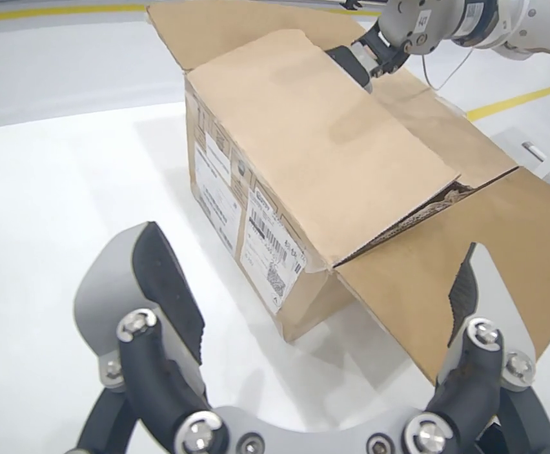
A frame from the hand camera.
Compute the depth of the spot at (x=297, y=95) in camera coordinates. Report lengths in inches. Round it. 11 in
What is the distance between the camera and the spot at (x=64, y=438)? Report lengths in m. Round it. 0.26 m
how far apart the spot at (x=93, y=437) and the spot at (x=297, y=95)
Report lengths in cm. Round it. 28 cm
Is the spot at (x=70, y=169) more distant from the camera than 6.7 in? yes
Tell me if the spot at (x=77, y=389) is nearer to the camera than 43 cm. yes
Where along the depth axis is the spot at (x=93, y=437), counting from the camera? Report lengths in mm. 75 mm
